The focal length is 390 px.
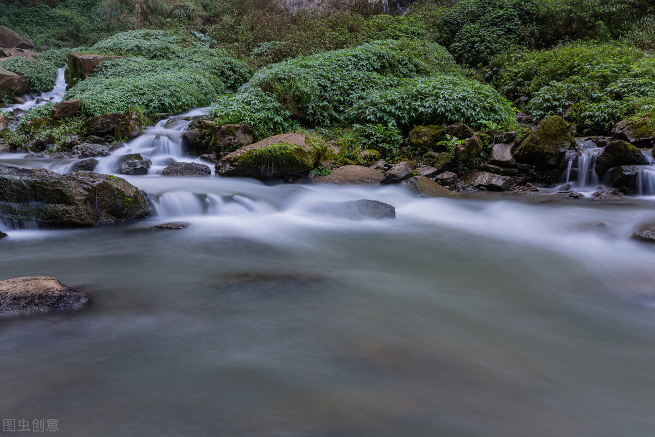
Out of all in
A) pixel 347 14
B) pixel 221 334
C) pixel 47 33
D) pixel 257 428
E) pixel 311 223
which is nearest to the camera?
pixel 257 428

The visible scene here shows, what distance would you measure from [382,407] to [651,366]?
6.32 ft

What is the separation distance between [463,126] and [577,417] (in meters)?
8.28

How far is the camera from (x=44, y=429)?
1.79 metres

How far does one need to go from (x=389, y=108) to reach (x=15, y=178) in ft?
26.8

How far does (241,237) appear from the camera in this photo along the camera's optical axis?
5.48 meters

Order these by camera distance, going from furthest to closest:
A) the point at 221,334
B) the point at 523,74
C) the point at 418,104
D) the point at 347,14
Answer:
1. the point at 347,14
2. the point at 523,74
3. the point at 418,104
4. the point at 221,334

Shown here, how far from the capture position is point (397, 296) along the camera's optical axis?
3.69 meters

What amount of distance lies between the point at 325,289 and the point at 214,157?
6941mm

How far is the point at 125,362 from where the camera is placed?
237 cm

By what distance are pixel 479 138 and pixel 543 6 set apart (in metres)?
12.9

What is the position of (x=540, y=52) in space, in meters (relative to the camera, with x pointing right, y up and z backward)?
(8.15, 6.36, -15.01)

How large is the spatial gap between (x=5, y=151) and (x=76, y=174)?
7499 millimetres

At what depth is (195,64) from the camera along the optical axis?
16.2 meters

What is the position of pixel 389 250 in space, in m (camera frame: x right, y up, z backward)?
(0.82, -0.42, -5.18)

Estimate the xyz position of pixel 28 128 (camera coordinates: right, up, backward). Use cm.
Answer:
(-886, 266, -1163)

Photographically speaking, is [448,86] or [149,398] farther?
[448,86]

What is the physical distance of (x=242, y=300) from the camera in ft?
11.0

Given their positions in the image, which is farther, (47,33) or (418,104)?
(47,33)

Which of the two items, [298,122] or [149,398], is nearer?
[149,398]

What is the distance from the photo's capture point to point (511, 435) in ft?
6.21

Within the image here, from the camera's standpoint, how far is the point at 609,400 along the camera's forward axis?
2.21 metres

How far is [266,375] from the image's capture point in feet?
7.59
